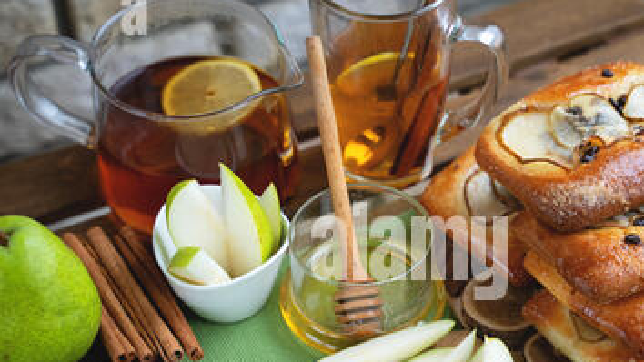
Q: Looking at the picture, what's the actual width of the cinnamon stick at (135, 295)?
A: Close to 8 millimetres.
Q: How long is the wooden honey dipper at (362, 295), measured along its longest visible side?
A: I'd put the wooden honey dipper at (362, 295) at 145 millimetres.
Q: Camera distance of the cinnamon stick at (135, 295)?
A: About 677 millimetres.
